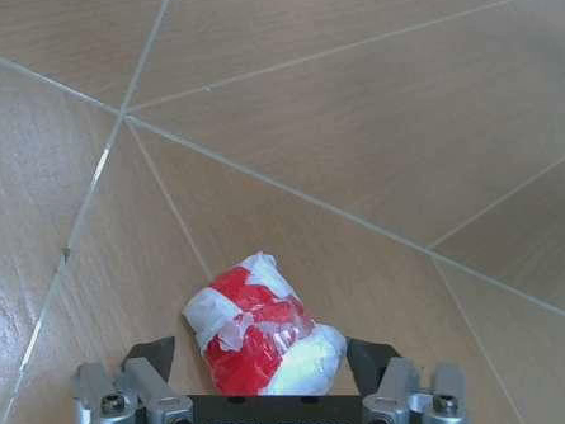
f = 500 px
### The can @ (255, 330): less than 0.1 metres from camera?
No

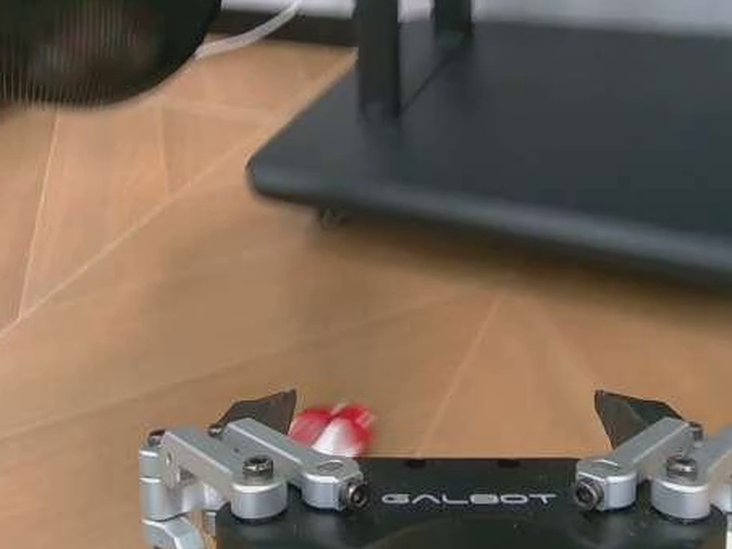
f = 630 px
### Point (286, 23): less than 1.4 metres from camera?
Yes

